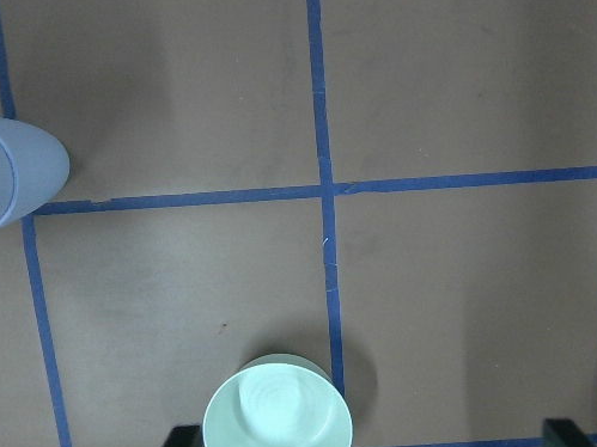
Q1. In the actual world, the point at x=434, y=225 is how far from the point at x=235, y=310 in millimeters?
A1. 180

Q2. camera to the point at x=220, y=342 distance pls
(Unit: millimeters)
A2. 475

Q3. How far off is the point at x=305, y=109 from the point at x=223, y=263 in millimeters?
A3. 142

